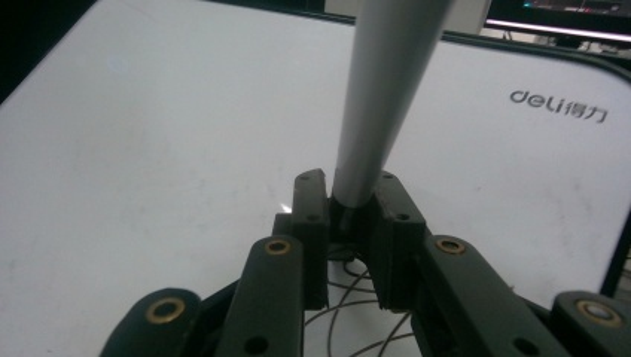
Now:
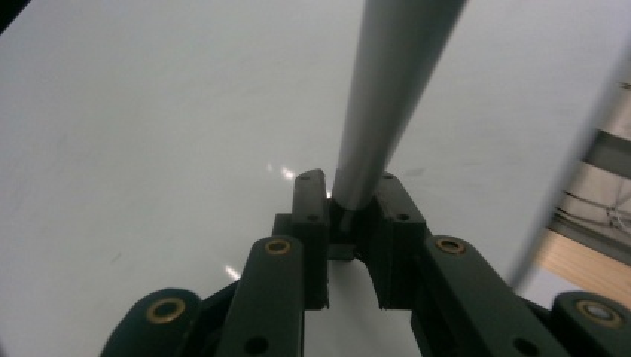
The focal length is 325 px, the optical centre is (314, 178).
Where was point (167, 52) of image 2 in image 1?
[126, 167]
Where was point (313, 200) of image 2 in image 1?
on the gripper
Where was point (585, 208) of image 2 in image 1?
hidden
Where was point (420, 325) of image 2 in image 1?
on the gripper
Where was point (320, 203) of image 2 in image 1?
on the gripper
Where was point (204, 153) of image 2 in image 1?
hidden
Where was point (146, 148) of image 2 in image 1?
[95, 285]
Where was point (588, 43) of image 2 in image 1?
[577, 196]
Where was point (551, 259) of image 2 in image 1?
hidden
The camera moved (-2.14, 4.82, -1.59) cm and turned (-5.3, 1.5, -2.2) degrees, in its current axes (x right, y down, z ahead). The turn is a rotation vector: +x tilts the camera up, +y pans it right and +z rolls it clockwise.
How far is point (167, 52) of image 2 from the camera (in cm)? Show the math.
Match in image 1: (126, 167)
Lens distortion: small
Corrected for the turn = (126, 167) rotated by (5.3, -1.5, 2.2) degrees = (114, 129)
Parallax in y = 129 - 52 = 77 px
Pixels from centre = 129 - 178 = -49 px
Depth = (focal length × move down - pixels from centre × move ahead) / parallax = (325 × 4.82 - (-49) × (-1.59)) / 77 = (1566.5 - 77.91) / 77 = 1488.59 / 77 = 19.3 cm
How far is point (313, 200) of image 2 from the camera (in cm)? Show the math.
Match in image 1: it moves with the camera, so can't triangulate
Depth ≈ 8.6 cm
